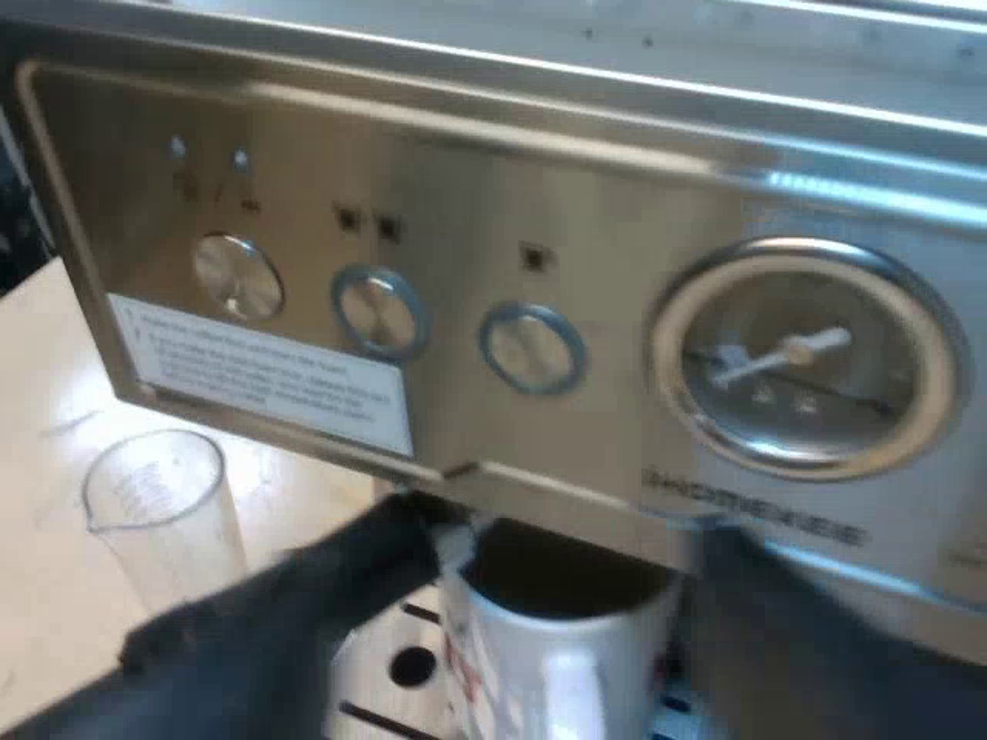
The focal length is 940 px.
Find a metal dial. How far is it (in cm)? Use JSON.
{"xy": [235, 270], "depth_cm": 18.0}
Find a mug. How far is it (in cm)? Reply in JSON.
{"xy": [557, 623], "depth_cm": 26.7}
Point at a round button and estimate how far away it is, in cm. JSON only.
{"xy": [532, 347], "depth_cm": 16.5}
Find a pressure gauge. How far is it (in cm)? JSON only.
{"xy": [804, 358], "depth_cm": 14.9}
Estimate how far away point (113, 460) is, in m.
0.370
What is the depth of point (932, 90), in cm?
12.5
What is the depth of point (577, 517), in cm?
19.0
